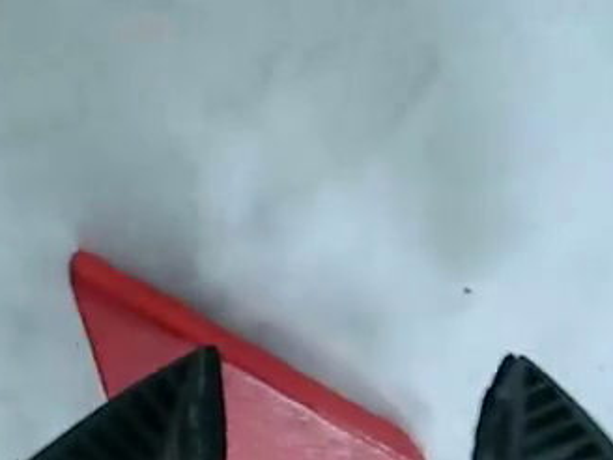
camera-to-spot at (255, 60) distance ... 131 mm.
the spot at (389, 328) to the spot at (255, 60) dist ... 52 mm.
the spot at (524, 118) depth (from camera) ... 138 mm.
3D distance between the spot at (27, 150) and the spot at (180, 307) ... 36 mm.
